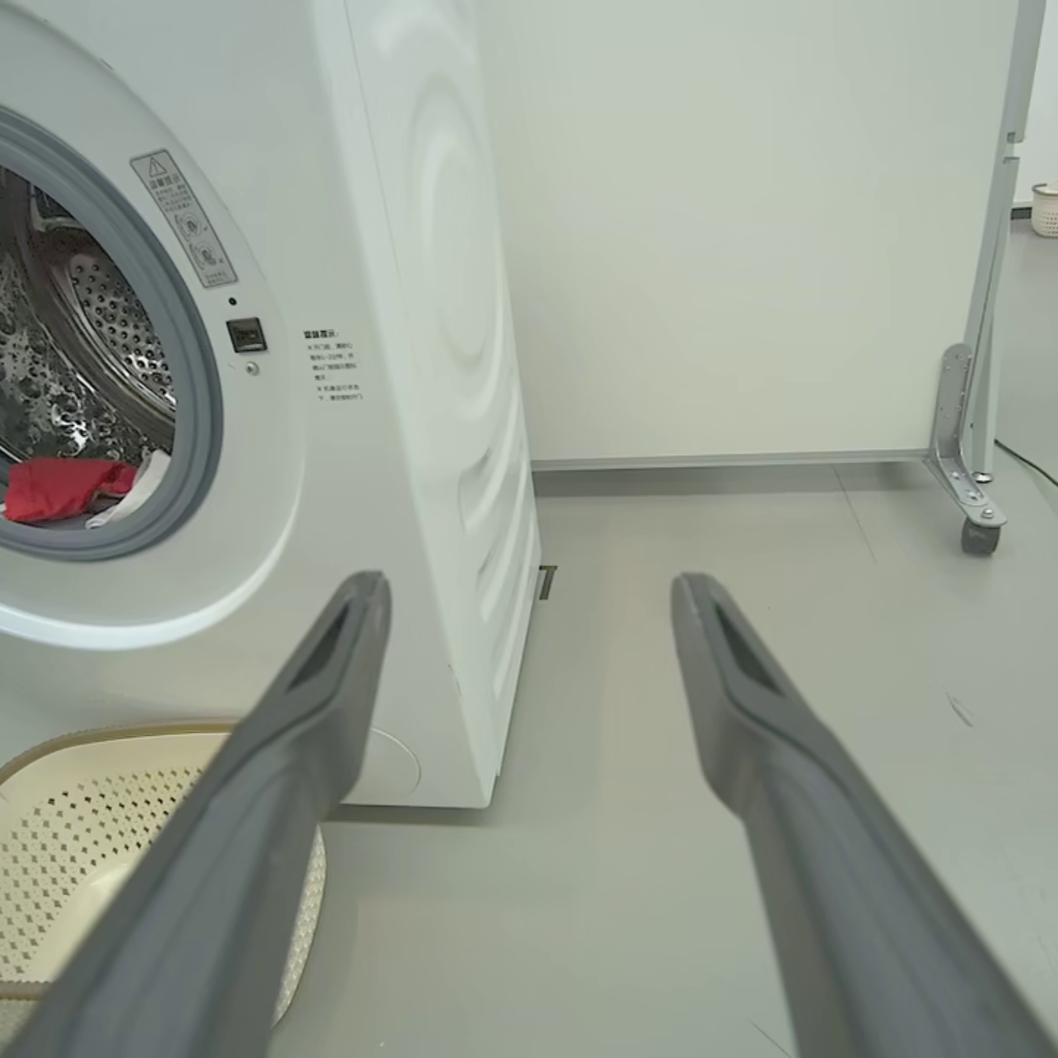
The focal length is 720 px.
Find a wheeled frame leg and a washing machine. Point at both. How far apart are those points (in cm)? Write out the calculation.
Wheeled frame leg: pixel (955, 365), depth ≈ 96.2 cm
Washing machine: pixel (121, 215), depth ≈ 42.2 cm
Offset across the image ≈ 84.4 cm
Depth offset = 96.2 − 42.2 = 54.0 cm
Total distance = √(offset across the image² + depth offset²) = √(84.4² + 54.0²) = 100.2 cm
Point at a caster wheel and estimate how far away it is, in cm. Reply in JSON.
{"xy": [976, 534], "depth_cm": 92.0}
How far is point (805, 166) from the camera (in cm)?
85.8
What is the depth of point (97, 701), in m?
0.641
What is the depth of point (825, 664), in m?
0.799
